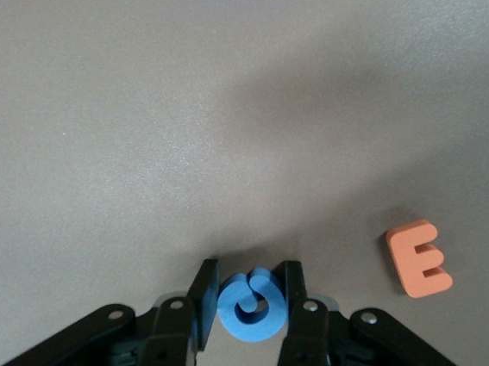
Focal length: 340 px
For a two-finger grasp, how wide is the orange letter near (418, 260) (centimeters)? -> My estimate is 2.0 cm.
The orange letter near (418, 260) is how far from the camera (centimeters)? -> Estimated at 14.6 cm.
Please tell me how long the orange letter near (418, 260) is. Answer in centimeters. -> I'd guess 3.3 cm.
